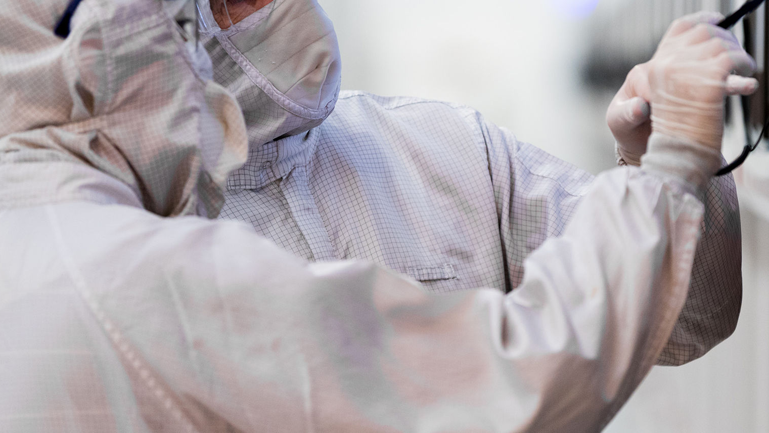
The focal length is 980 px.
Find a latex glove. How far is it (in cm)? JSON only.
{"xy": [639, 93], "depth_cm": 109.0}
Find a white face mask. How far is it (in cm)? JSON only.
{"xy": [279, 63], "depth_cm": 122.8}
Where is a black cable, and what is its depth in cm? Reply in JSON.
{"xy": [766, 122], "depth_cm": 106.6}
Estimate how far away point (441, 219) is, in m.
1.28
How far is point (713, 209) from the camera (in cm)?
114.7
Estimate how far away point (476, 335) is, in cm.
88.3
